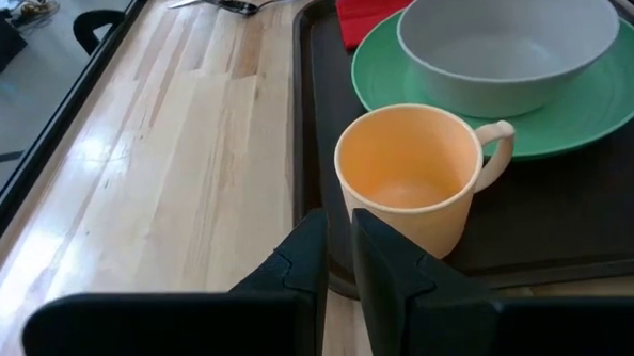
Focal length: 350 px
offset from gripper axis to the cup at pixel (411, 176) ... 6.5 centimeters to the right / 4.2 centimeters down.
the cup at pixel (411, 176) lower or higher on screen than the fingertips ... Higher.
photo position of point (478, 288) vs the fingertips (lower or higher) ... Lower.
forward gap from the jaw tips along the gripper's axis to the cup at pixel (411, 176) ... 15.0 centimeters.
